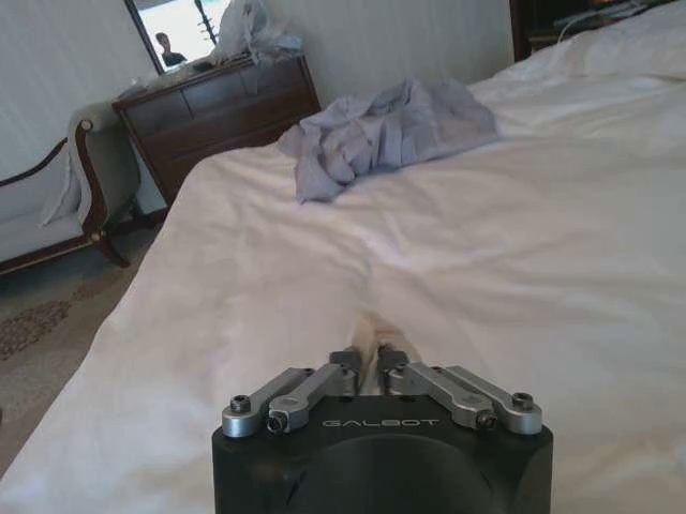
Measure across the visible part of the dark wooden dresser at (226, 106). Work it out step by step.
Physical span ≈ 113.0 cm
Edge pixels: (142, 153), (305, 63)
Apparent span = √((305 - 142)² + (153 - 63)²) = 186 px
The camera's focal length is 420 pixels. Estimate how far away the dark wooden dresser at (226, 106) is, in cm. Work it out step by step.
Depth = focal length · physical span / apparent span = 420 · 113.0 / 186 = 255.2 cm
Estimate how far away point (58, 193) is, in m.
2.46
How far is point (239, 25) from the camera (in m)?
2.38
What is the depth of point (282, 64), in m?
2.48
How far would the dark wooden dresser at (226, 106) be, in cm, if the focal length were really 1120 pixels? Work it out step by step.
Depth = focal length · physical span / apparent span = 1120 · 113.0 / 186 = 680.4 cm
